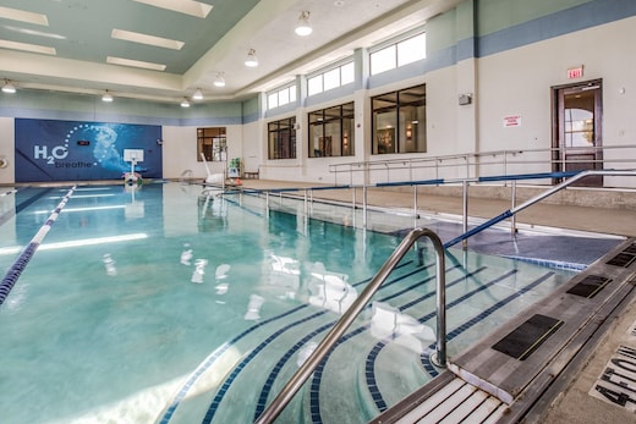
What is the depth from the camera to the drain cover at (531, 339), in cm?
140.7
